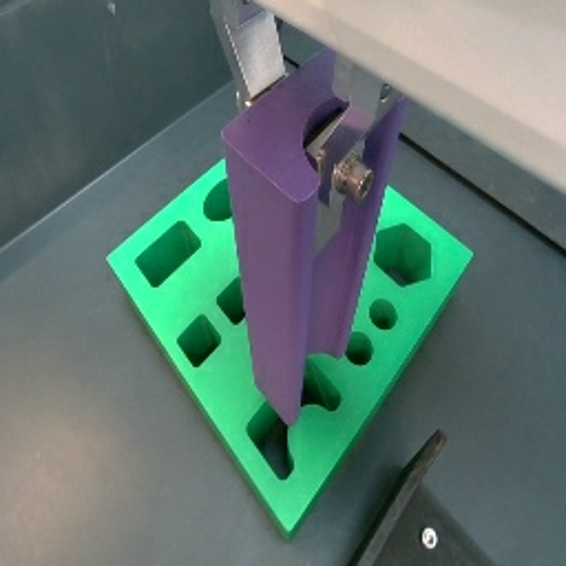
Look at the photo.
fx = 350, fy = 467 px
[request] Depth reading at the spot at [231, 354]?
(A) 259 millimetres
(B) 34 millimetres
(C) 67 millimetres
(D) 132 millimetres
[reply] A
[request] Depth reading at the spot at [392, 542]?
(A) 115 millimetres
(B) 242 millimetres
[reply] B
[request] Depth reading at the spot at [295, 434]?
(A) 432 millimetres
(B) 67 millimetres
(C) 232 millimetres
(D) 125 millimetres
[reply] C
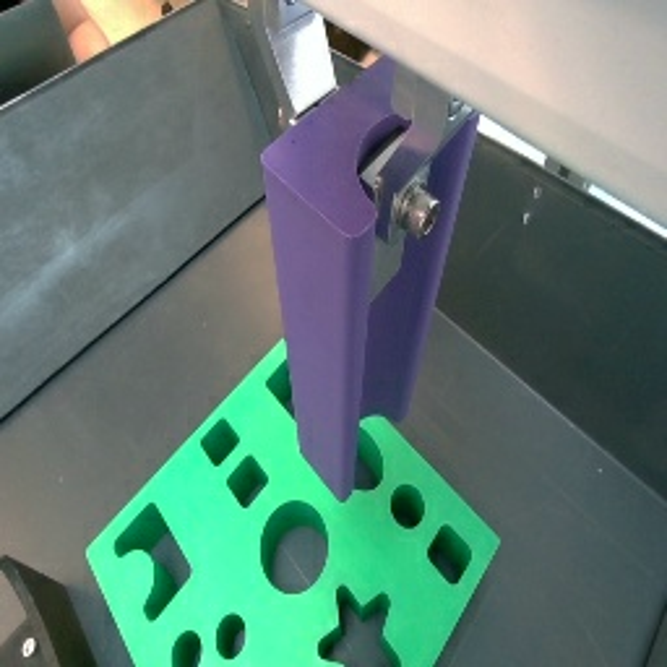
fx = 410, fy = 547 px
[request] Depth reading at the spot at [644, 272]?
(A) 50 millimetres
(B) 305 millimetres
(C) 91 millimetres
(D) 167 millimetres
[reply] B
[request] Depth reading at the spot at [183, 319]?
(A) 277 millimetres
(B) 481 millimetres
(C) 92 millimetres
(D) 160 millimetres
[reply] B
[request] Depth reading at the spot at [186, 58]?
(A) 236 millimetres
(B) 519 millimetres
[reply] B
